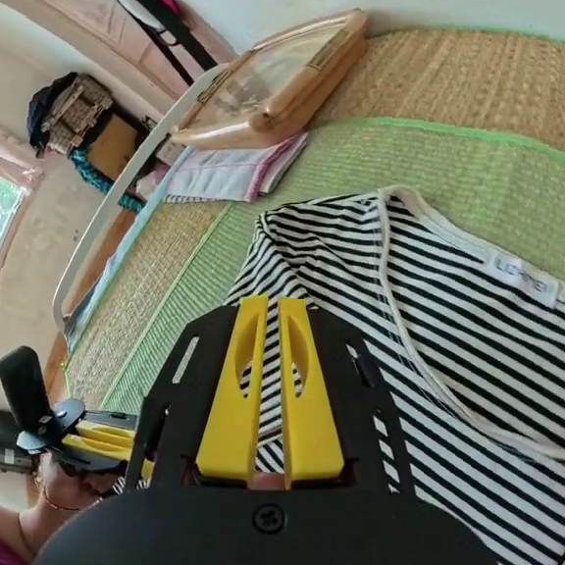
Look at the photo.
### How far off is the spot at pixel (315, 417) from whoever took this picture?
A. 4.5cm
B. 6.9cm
B.

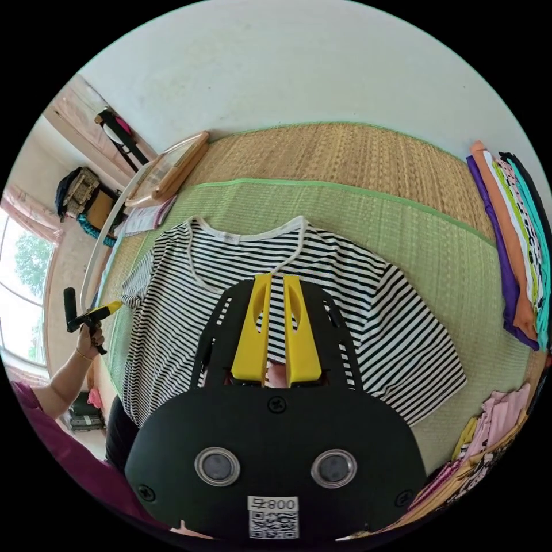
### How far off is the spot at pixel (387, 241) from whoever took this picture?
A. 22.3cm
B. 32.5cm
A.

